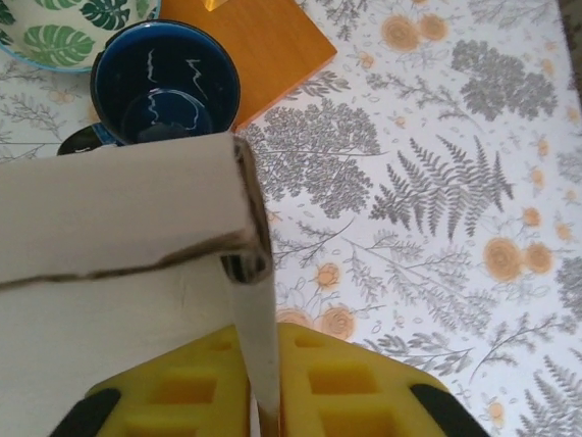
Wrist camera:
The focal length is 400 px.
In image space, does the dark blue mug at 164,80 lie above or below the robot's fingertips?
The dark blue mug at 164,80 appears above the robot's fingertips in the picture.
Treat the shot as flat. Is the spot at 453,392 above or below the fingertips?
The spot at 453,392 appears below the fingertips in the shot.
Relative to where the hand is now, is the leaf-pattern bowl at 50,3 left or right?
Horizontally, the leaf-pattern bowl at 50,3 is offset from the gripper to the left.
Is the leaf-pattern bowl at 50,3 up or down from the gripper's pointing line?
In the end effector's frame, the vertical direction toward the leaf-pattern bowl at 50,3 is up.
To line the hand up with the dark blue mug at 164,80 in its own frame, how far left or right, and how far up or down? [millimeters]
Aligning the claw with the dark blue mug at 164,80 in the end effector's frame takes 69 mm left and 22 mm up.
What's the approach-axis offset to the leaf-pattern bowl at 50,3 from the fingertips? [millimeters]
Counting only the direction the gripper points, the leaf-pattern bowl at 50,3 is ahead of the jaw tips by 272 mm.
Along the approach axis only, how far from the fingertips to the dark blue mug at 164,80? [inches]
Along where the gripper points, the separation between its tips and the dark blue mug at 164,80 is 9.1 in.
